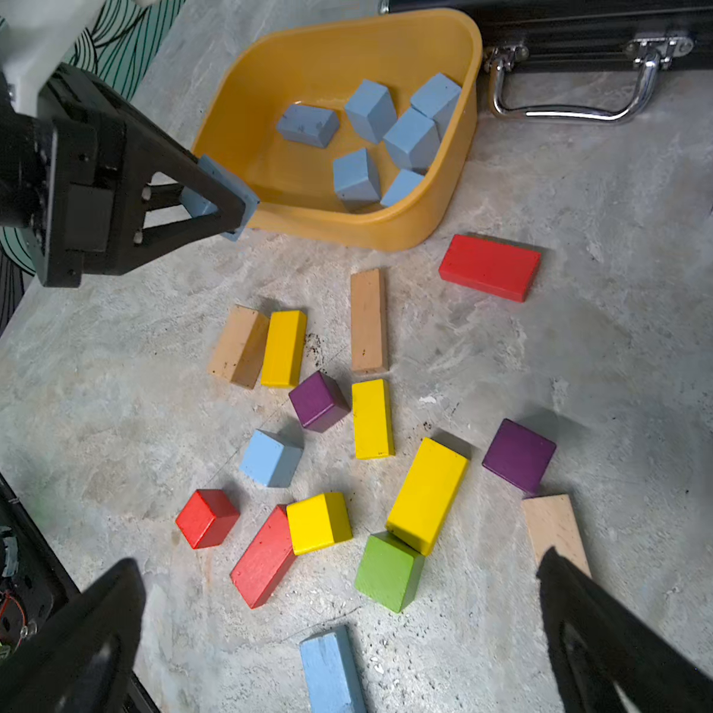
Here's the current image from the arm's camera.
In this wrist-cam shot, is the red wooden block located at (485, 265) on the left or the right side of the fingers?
right

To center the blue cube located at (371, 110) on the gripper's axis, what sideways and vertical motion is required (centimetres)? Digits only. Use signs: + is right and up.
(3.1, 10.7)

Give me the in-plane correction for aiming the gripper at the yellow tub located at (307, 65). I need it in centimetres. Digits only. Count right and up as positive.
(-2.6, 14.5)

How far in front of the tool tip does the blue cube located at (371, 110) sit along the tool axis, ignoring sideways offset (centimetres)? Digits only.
32.1

